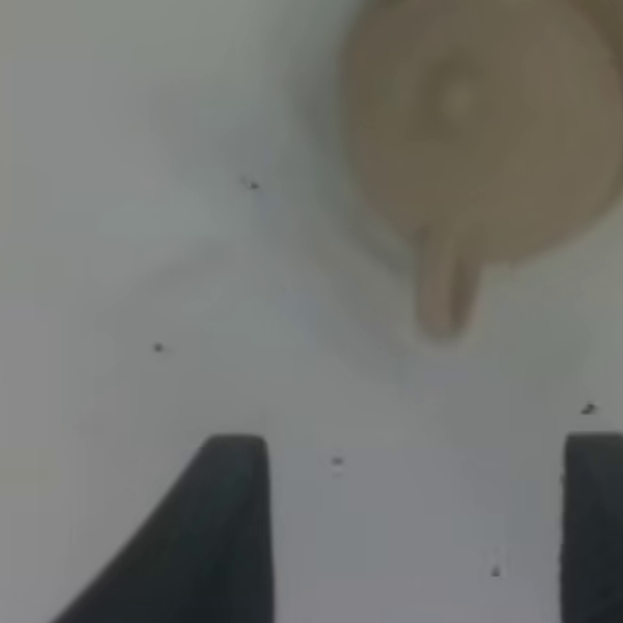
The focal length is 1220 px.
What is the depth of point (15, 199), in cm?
48.3
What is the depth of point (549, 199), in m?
0.383
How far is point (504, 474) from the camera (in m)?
0.435
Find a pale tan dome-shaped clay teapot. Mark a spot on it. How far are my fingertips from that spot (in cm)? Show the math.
Where the fingertips would meet: pixel (423, 466), depth ≈ 12.4 cm
Pale tan dome-shaped clay teapot: pixel (490, 126), depth ≈ 36.5 cm
Ahead = object depth - fingertip depth = 36.5 - 12.4 = 24.1 cm
Right of the fingertips ≈ 2.7 cm
Down from the fingertips ≈ -4.2 cm
Total distance = sqrt(ahead^2 + right^2 + down^2) = sqrt(24.1^2 + 2.7^2 + (-4.2)^2) = 24.6 cm
